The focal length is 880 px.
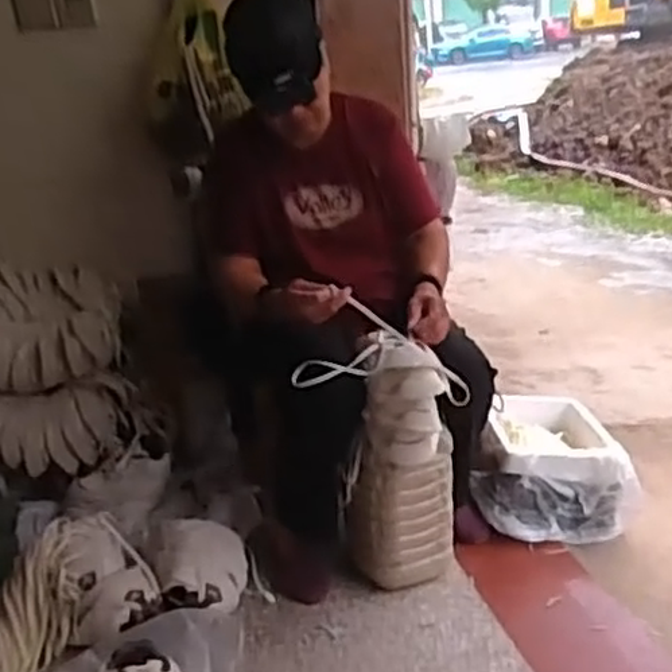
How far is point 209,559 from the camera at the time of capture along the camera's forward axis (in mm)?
1494

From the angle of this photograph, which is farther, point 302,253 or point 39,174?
point 39,174

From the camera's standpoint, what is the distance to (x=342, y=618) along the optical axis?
1462mm

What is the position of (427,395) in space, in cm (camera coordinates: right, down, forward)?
(15.2, 10.0, 144.1)

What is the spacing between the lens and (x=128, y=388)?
1.906 meters

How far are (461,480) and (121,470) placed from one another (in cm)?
66.6

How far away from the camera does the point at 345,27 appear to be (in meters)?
2.208

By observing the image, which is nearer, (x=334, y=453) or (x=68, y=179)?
(x=334, y=453)

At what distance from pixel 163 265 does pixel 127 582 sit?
1.131 m

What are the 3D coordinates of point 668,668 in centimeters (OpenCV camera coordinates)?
(52.2, 52.0, 128.4)

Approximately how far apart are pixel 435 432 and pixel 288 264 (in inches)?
16.66

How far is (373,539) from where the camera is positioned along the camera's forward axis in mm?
1490

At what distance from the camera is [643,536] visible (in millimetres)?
1685

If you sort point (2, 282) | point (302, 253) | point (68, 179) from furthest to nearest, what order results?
point (68, 179) > point (2, 282) > point (302, 253)

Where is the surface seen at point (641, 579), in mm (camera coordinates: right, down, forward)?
(574, 456, 1563)

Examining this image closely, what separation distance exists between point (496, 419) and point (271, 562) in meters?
0.548

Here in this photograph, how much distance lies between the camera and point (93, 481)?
1.742 metres

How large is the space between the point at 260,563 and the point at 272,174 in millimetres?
723

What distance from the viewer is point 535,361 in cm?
280.0

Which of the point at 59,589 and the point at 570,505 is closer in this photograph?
the point at 59,589

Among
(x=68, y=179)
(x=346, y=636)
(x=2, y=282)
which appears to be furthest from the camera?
(x=68, y=179)

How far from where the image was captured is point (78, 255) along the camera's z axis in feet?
7.631

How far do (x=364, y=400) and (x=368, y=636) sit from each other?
40.0 centimetres
